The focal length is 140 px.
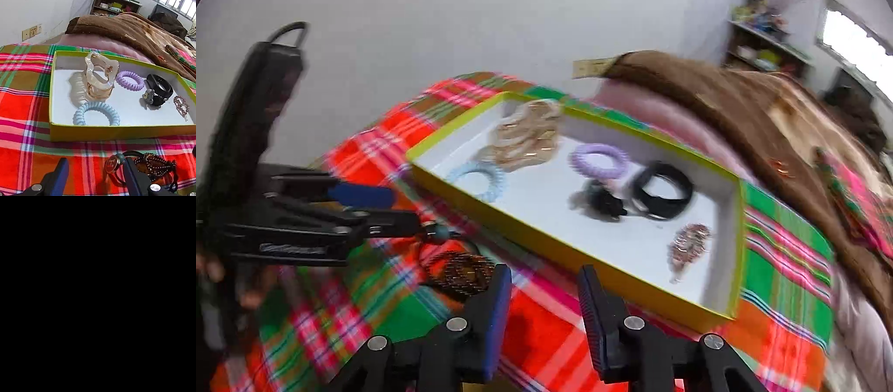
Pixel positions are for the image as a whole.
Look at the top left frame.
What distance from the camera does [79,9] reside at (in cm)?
162.7

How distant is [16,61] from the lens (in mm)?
227

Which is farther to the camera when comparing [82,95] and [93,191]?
[82,95]

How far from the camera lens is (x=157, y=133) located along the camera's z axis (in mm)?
166

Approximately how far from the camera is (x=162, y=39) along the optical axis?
2.722ft

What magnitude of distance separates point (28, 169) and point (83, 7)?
2.102 meters

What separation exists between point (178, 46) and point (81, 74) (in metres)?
1.049

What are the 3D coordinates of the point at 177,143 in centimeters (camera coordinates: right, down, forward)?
(12.6, 6.5, 18.3)

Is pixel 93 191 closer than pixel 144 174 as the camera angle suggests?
No

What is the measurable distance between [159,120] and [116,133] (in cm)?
9.9

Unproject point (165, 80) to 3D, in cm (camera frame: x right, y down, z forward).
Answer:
(14.8, -4.4, 28.2)

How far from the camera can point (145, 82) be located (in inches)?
10.79

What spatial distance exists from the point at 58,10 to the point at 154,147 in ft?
4.910

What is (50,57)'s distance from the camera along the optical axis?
0.851ft

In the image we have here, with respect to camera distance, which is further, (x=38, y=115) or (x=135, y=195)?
(x=38, y=115)

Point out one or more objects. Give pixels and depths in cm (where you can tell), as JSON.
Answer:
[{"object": "cord", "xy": [111, 163]}, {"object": "yellow-green box", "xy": [119, 132], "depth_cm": 14.4}, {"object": "purple coil tie", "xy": [130, 80]}, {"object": "bear charm", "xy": [148, 96], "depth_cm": 21.4}, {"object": "brown blanket", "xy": [131, 28], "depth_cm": 54.9}, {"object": "beaded clip", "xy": [182, 104], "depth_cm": 25.1}]

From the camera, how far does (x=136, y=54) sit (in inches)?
17.30

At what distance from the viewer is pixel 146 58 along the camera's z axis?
44.8 centimetres
